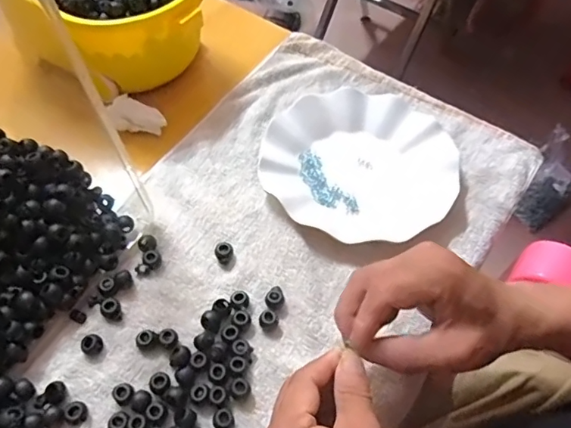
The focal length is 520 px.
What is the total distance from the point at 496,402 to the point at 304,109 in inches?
12.62

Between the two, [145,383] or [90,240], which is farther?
[90,240]

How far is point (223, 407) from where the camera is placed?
1.220 feet

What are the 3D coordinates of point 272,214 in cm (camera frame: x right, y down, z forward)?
(-1.2, 0.0, 47.1)

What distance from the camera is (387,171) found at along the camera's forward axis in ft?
1.66

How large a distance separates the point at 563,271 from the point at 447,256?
0.697 feet

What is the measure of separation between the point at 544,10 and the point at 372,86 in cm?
118.9

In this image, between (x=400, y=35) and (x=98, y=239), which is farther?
(x=400, y=35)

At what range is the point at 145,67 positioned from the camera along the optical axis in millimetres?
519

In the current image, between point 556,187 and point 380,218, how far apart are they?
0.72m

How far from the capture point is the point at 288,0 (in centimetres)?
145.6

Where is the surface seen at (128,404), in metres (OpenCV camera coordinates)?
(-0.111, 0.135, 0.367)

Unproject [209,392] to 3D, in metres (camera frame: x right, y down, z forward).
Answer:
(-0.055, 0.128, 0.373)

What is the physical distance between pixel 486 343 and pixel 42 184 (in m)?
0.35

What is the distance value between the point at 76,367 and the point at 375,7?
1334 mm

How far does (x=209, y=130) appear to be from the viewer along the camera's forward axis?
1.746ft

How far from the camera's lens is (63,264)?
408mm

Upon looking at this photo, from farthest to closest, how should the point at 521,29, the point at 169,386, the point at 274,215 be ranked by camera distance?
the point at 521,29 → the point at 274,215 → the point at 169,386

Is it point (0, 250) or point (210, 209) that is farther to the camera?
point (210, 209)

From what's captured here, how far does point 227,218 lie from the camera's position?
473 mm

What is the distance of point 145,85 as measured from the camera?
0.54m

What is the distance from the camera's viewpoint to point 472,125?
560mm

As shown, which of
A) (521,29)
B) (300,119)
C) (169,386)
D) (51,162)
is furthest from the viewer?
(521,29)
